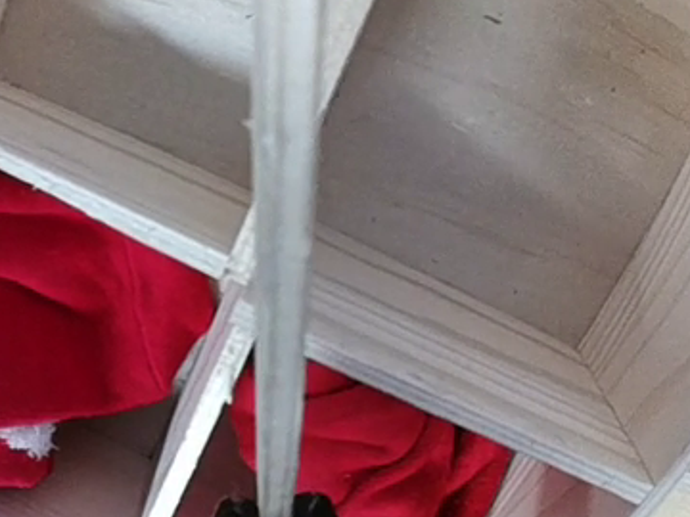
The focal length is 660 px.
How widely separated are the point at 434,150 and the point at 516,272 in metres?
0.032

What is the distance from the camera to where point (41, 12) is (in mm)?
126

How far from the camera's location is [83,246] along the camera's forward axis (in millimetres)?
119

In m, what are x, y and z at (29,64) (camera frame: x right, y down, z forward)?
(-0.069, -0.044, 0.130)

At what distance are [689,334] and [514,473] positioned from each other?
0.054 meters

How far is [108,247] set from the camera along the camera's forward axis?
0.405 ft

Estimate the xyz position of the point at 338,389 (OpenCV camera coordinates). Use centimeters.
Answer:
(-0.1, 2.1, 10.4)

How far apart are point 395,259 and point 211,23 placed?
0.204ft

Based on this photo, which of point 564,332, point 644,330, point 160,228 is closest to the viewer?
point 160,228

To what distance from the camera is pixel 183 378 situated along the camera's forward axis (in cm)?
14.2

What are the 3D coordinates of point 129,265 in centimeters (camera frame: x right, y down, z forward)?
(-4.3, 0.1, 12.6)

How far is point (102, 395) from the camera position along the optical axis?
0.129m

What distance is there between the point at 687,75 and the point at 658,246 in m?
0.037

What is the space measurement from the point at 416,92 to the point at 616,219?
1.99 inches

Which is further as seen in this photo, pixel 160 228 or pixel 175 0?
pixel 175 0

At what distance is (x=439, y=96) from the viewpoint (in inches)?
5.07

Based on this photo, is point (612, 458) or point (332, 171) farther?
point (332, 171)

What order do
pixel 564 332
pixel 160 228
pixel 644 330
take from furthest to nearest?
pixel 564 332
pixel 644 330
pixel 160 228

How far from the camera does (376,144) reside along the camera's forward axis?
0.434ft

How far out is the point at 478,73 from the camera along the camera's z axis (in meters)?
0.127

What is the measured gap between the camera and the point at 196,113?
0.433 ft

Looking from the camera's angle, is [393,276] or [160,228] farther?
[393,276]

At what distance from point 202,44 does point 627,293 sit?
0.102 meters
